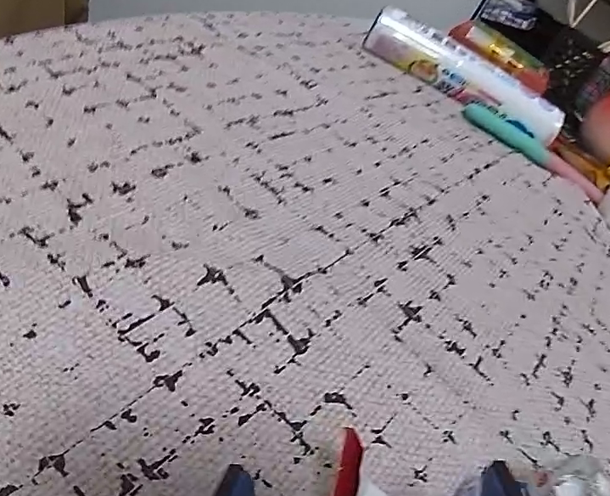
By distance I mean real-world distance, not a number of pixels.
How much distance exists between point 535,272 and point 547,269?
1.6 centimetres

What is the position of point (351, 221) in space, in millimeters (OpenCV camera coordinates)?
(23, -13, 256)

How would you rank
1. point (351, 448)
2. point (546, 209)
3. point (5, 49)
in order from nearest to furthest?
point (351, 448)
point (5, 49)
point (546, 209)

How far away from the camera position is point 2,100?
22.5cm

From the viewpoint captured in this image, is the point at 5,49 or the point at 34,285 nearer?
the point at 34,285

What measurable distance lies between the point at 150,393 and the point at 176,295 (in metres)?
0.04

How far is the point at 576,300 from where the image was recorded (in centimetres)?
30.3

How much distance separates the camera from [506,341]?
239 millimetres

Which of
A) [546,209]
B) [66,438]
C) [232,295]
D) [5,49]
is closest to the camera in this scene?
[66,438]

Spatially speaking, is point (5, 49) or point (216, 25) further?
point (216, 25)

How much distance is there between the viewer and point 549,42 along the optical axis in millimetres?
694

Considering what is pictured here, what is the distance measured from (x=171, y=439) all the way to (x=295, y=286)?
3.31 inches

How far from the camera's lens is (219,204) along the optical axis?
22.7 cm

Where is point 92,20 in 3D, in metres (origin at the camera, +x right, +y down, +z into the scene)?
(-0.716, -0.782, 1.538)

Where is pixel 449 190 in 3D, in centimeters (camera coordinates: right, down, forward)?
(9.0, -3.8, 32.4)

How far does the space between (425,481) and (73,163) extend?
19.1cm

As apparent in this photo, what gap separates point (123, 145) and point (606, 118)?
597mm

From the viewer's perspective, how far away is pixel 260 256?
0.695 feet

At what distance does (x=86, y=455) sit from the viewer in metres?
0.13

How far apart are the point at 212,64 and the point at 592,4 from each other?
2.087 ft

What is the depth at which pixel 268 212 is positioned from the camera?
0.773 ft

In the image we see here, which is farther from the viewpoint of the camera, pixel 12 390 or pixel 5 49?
pixel 5 49

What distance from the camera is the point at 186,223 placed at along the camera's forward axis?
209 mm
